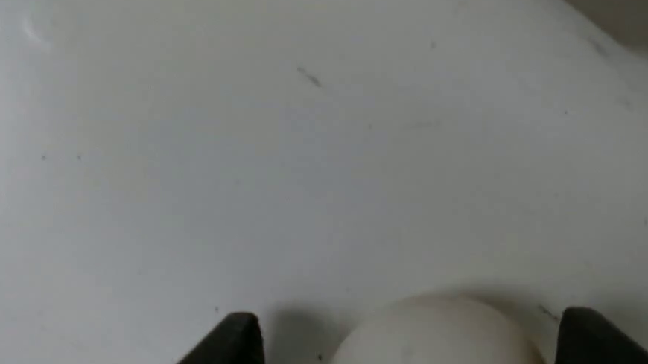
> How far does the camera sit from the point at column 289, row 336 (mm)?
132 mm
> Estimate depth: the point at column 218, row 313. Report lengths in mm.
130 mm
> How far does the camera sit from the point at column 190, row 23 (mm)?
128 mm
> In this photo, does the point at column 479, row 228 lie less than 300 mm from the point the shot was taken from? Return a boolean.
True
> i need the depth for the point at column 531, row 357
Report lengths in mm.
97 mm
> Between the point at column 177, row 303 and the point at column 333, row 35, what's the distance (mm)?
59 mm
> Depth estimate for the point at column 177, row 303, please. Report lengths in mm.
129 mm
